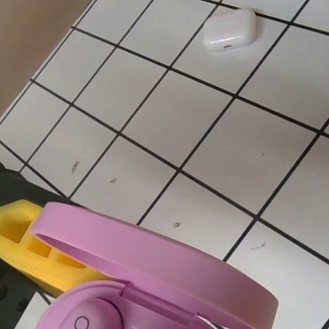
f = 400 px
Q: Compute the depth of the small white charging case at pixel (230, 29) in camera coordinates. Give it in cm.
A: 44.0 cm.
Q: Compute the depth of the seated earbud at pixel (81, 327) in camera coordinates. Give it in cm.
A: 10.2 cm.
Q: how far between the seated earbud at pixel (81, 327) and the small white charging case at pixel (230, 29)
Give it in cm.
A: 42.5 cm.
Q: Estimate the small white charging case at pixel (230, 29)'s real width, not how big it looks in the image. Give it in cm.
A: 4.6 cm.
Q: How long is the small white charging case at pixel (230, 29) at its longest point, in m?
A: 0.068 m.
